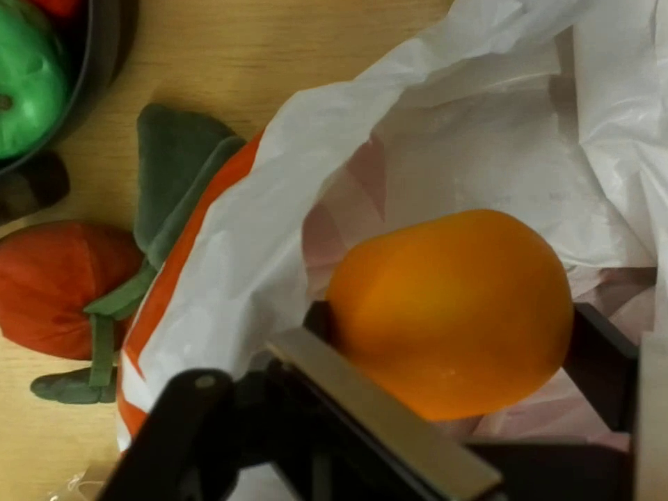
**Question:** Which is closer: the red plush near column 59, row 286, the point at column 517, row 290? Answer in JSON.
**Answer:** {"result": "point at column 517, row 290"}

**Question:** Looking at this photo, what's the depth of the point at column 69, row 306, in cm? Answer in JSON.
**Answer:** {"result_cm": 26}

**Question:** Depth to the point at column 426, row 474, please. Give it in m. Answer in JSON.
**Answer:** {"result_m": 0.07}

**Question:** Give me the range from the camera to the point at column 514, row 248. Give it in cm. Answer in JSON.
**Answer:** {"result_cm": 14}

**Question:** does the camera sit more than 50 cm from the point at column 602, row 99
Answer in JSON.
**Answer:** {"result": false}

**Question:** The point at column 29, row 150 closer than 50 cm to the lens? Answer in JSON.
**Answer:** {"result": true}

